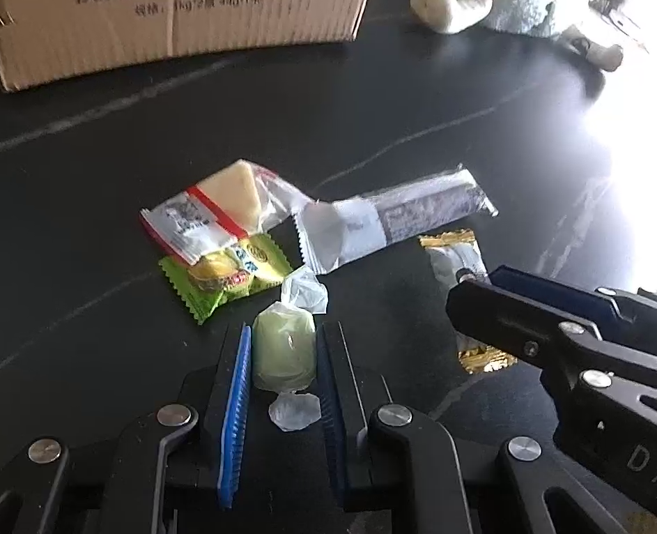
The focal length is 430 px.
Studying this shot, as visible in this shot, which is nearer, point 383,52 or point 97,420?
point 97,420

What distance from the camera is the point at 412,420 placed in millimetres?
80

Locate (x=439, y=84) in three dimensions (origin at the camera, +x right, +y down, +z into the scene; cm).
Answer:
(8.1, -12.5, 27.3)

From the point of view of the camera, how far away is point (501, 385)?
0.17 metres

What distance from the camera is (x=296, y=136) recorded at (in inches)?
8.31

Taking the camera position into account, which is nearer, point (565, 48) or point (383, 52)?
point (383, 52)

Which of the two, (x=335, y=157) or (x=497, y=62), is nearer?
(x=335, y=157)

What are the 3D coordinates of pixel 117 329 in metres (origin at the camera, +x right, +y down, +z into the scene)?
(-0.075, 0.024, 0.140)

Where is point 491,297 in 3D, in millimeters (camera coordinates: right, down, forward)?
(53, 10, 131)

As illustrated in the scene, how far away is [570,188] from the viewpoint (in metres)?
0.25

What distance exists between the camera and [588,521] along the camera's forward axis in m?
0.05

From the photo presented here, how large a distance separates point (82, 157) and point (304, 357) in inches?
5.57

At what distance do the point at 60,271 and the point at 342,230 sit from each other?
114mm

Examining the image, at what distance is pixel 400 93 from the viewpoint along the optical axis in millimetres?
254

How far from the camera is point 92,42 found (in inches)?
7.02

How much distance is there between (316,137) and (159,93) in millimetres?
90

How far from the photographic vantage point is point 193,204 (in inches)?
6.41

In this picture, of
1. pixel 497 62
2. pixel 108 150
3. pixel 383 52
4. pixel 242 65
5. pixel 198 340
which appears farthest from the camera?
pixel 497 62

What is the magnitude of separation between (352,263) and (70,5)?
18.7 cm

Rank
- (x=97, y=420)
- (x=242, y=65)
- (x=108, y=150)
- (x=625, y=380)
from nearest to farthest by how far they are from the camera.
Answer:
(x=625, y=380), (x=97, y=420), (x=108, y=150), (x=242, y=65)

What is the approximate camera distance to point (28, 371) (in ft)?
0.40

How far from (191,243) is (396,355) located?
0.09 metres

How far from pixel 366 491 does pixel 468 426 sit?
10.1 cm
